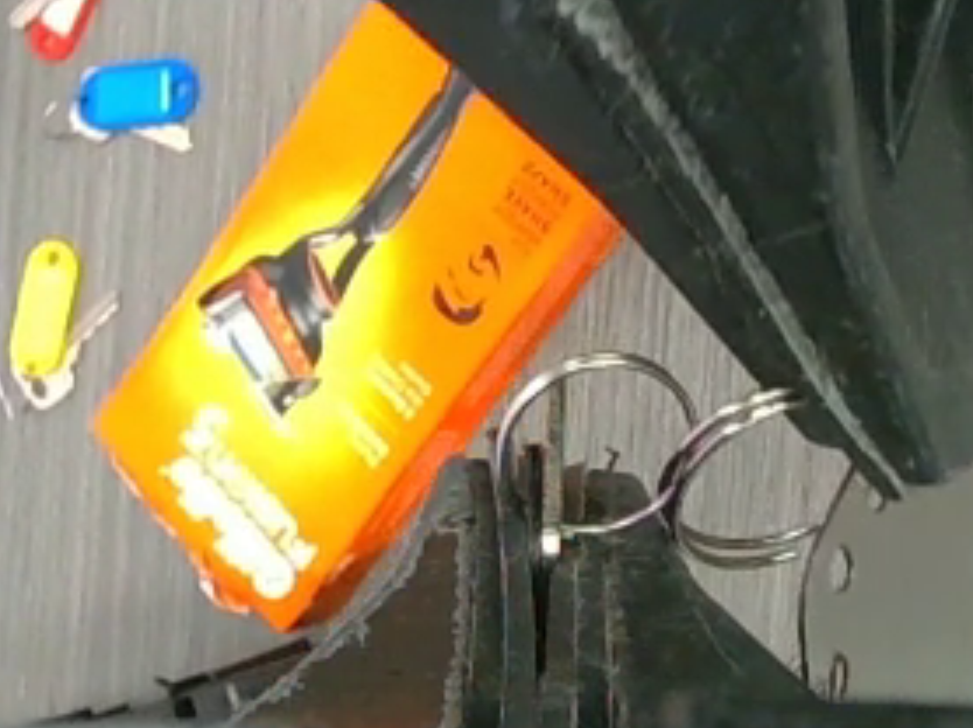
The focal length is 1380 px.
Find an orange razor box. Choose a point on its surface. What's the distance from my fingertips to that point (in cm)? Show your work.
Where the fingertips would meet: at (549, 487), depth: about 14.9 cm
Orange razor box: at (404, 250), depth: about 41.1 cm
Ahead = object depth - fingertip depth = 41.1 - 14.9 = 26.2 cm
Right of the fingertips: about -4.9 cm
Down from the fingertips: about -3.9 cm
Total distance = sqrt(ahead^2 + right^2 + down^2) = sqrt(26.2^2 + (-4.9)^2 + (-3.9)^2) = 26.9 cm
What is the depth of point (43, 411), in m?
0.49
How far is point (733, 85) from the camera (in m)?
0.09
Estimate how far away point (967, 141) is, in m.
0.11
